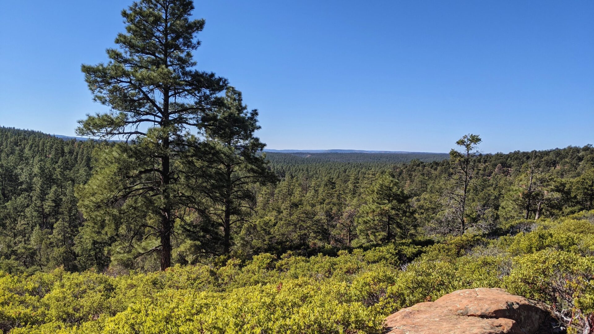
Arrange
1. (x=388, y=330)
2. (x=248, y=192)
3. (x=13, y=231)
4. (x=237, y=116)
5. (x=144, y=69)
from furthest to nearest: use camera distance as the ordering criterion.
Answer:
(x=13, y=231), (x=248, y=192), (x=237, y=116), (x=144, y=69), (x=388, y=330)

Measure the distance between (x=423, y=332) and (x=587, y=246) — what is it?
7114 mm

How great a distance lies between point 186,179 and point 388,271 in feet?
24.8

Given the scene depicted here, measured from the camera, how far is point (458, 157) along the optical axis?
53.8ft

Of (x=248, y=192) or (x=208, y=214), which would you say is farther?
(x=248, y=192)

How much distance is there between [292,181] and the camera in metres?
62.4

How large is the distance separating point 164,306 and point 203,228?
22.4 feet

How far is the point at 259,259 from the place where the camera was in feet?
31.9

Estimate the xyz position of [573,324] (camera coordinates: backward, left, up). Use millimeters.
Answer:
(-3707, -4108, -2335)

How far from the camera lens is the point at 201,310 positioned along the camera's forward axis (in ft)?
14.2

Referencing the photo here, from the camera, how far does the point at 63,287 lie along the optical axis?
24.5ft

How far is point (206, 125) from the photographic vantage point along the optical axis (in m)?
9.82

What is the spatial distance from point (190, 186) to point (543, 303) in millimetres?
9719

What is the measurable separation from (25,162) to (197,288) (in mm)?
92884

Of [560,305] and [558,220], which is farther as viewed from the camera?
[558,220]

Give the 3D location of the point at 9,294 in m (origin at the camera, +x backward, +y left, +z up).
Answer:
(-6.23, 7.17, -3.18)

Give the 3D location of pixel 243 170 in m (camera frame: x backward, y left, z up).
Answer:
(-13.43, 2.85, -0.21)

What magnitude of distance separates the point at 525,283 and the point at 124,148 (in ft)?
35.6

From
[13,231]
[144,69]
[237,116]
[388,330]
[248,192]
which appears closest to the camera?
[388,330]

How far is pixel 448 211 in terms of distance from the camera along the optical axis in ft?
53.2

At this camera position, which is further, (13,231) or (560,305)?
(13,231)

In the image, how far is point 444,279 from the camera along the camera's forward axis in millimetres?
5312

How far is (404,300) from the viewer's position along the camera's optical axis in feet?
16.0
